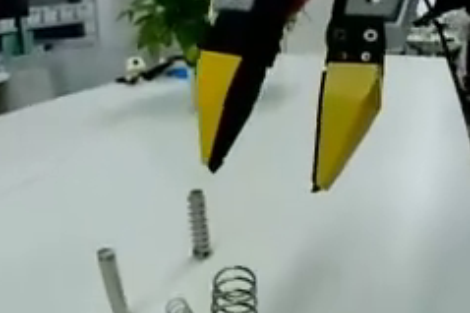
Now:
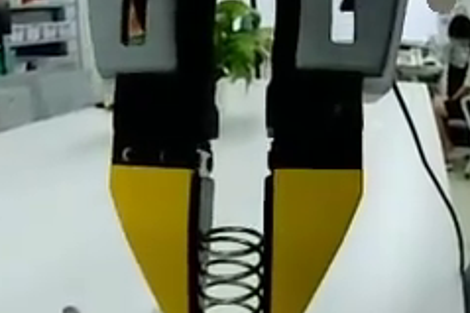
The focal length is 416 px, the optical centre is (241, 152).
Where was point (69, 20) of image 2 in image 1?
[86, 1]
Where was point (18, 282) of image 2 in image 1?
[47, 239]
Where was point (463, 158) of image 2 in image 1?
out of view
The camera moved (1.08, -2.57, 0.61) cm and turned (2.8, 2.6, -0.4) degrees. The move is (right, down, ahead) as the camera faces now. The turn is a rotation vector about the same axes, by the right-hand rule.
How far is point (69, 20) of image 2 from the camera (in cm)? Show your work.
Same point in image 1: (86, 1)
Lens distortion: too large to triangulate
Depth by eye ≈ 602.9 cm
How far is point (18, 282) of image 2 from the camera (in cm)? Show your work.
Same point in image 1: (47, 239)
Lens distortion: too large to triangulate
Depth by eye ≈ 35.8 cm
